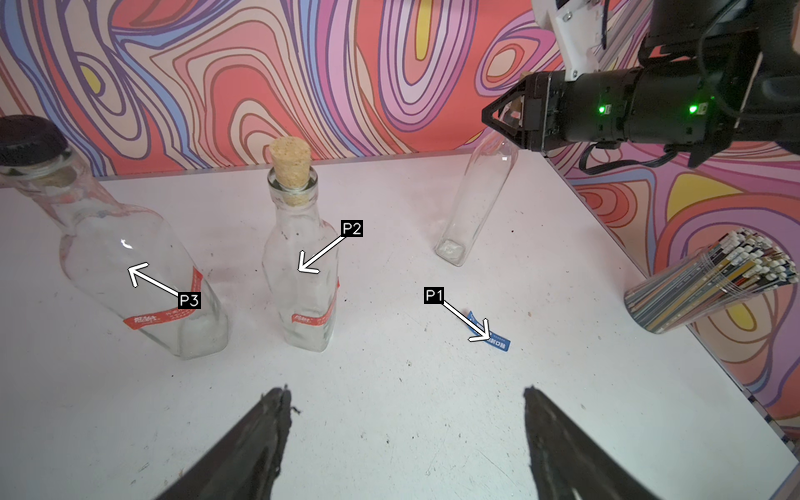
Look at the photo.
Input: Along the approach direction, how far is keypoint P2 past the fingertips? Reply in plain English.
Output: Along the tool axis, keypoint P2 sits beyond the tool tip by 12.7 centimeters.
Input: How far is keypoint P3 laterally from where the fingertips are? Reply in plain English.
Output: Measured sideways from the fingers, the position of keypoint P3 is 19.3 centimeters left.
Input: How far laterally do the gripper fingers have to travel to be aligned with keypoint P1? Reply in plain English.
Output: Seen from the wrist camera, keypoint P1 is offset from the fingertips by 13.3 centimeters right.
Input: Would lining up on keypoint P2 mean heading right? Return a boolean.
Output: false
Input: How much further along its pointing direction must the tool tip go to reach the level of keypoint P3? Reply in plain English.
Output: The remaining forward travel before the fingers are even with keypoint P3 is 10.8 centimeters.
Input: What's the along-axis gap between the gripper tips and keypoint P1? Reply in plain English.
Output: The remaining forward travel before the fingers are even with keypoint P1 is 26.1 centimeters.
